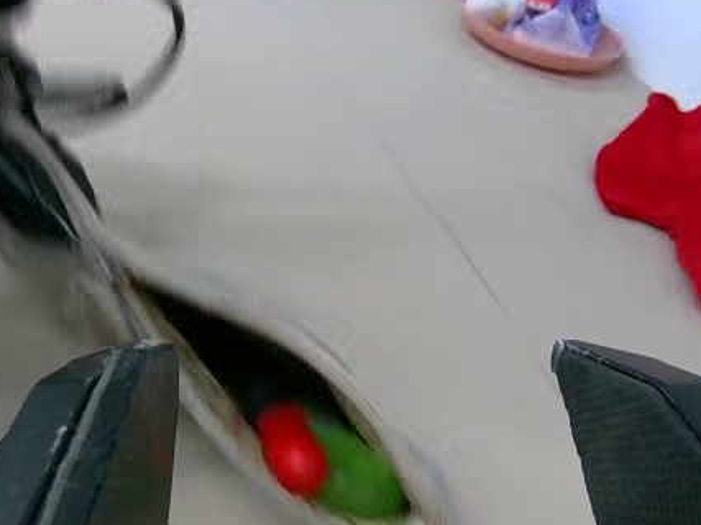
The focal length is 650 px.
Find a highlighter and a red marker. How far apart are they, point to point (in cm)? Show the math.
Highlighter: at (355, 479), depth ≈ 23.6 cm
Red marker: at (291, 450), depth ≈ 23.8 cm
Gap in the image plane ≈ 2.6 cm
Depth gap = 23.8 − 23.6 = 0.2 cm
Distance = √(gap in the image plane² + depth gap²) = √(2.6² + 0.2²) = 2.6 cm
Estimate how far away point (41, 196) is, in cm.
24.4
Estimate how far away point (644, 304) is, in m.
0.425
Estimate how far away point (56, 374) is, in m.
0.080
